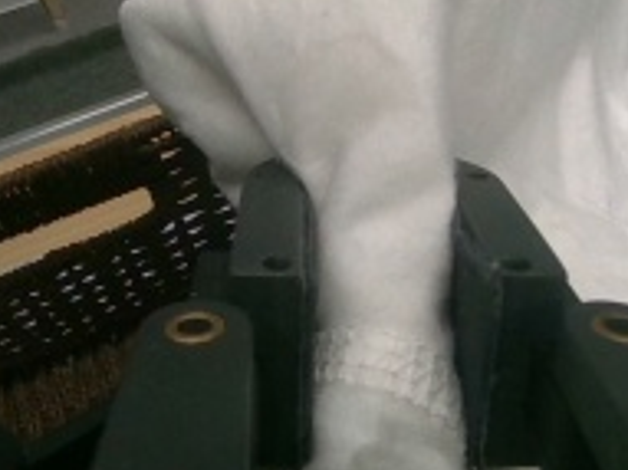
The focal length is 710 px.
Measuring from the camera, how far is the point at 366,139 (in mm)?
100

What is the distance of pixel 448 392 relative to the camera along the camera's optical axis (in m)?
0.089

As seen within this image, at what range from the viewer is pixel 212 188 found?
29.5cm

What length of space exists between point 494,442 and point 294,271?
0.099ft

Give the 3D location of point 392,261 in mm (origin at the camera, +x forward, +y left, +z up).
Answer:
(93, -10, -3)

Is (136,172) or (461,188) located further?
(136,172)

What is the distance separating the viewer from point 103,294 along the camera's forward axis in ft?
1.030

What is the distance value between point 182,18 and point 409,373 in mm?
68

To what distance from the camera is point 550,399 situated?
79 millimetres

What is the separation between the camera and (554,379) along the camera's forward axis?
7.7cm

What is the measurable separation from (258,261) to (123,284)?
24.7 cm

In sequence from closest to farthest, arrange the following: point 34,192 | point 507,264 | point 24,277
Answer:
point 507,264
point 34,192
point 24,277

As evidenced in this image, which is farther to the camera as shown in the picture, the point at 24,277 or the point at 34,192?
the point at 24,277

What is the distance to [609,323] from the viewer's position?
0.244 feet

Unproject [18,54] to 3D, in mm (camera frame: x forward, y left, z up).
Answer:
(1347, 579, 354)

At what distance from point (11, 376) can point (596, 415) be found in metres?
0.310

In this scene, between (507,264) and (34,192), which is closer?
(507,264)

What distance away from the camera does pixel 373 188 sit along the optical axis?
0.096 metres

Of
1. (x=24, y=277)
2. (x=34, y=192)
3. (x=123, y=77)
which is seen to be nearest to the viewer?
(x=34, y=192)

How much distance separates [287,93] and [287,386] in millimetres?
45

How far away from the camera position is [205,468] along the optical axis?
0.055 meters

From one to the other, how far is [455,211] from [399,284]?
1.3cm

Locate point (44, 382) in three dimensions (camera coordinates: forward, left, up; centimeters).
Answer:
(32.5, 12.2, -6.7)
